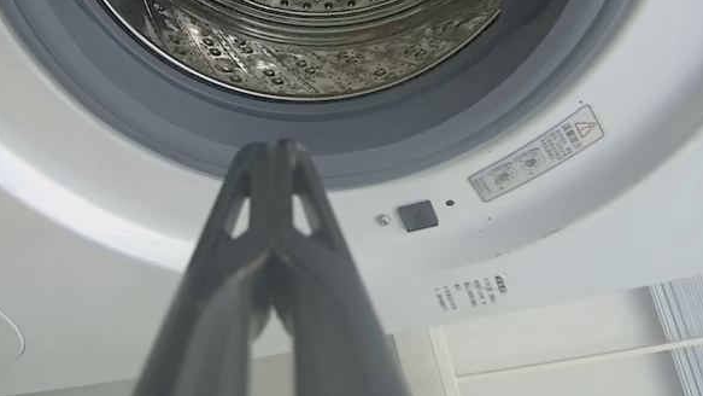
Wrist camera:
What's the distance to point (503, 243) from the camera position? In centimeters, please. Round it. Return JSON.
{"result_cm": 40}

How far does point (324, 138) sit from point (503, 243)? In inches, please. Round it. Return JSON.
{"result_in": 5}

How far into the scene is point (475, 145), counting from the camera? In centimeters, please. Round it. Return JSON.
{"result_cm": 37}

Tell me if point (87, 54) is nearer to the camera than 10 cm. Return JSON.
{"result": false}

